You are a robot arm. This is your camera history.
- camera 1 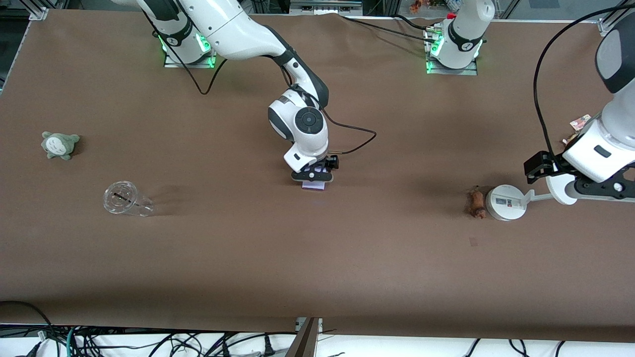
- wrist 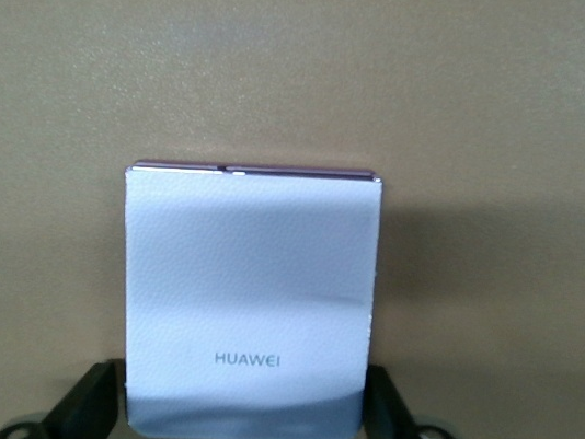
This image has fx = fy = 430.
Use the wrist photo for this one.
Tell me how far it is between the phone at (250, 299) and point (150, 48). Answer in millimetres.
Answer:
84 mm
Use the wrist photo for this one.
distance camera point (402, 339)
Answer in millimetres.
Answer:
145 mm
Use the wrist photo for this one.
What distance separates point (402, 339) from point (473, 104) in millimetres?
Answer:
80 mm
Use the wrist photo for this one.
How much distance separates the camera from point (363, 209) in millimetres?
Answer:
125 mm
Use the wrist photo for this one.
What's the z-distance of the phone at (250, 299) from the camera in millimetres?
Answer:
127 mm
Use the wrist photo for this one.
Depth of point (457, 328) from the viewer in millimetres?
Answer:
145 mm
